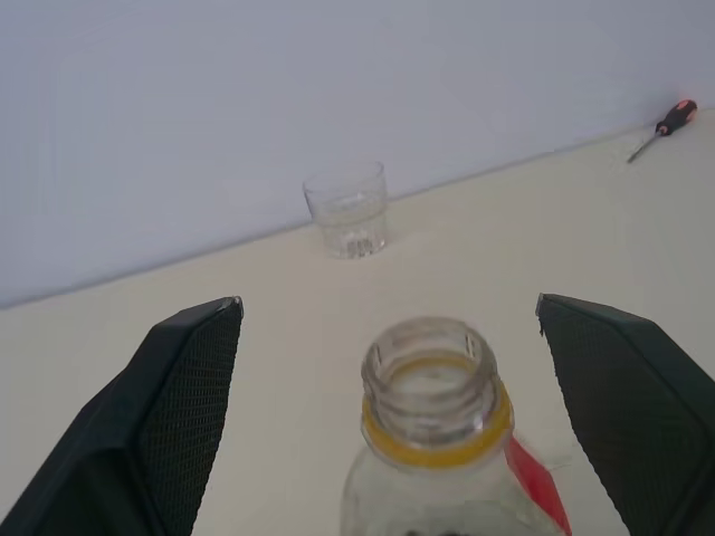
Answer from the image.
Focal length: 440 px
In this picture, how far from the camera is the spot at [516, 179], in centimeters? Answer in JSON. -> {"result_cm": 54.0}
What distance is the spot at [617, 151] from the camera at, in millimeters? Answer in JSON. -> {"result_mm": 550}
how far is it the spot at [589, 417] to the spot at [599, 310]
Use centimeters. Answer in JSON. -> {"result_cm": 2.0}
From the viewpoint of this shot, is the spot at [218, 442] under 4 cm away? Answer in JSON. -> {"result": false}
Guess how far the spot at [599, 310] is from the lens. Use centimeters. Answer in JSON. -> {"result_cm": 8.2}
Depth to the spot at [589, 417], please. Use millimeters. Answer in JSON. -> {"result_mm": 82}
